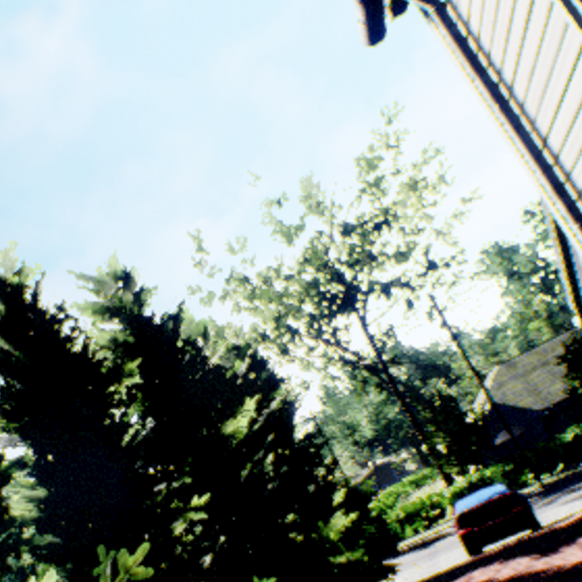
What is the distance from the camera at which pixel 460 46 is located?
638 centimetres

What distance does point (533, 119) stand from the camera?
599 centimetres

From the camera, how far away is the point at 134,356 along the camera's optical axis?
1553 cm

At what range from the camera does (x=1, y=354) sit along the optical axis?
9.94m

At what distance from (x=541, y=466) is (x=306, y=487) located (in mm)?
24352

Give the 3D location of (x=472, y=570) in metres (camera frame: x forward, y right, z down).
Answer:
(14.08, 3.75, 5.95)

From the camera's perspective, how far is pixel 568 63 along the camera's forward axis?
16.4 feet

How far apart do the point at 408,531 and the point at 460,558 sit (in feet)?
50.9

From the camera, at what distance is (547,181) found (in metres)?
5.99

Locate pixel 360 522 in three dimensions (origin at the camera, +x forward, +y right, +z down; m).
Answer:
(19.00, 1.96, 6.76)

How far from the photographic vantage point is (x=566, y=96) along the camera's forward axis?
526cm

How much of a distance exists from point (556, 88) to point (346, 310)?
3950cm

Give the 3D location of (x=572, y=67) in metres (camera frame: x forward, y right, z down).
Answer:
(4.98, 1.67, -1.30)

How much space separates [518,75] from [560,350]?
52.5m

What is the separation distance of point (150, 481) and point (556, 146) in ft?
22.6

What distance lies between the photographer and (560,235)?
690 cm

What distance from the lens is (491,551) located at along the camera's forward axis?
16808 millimetres
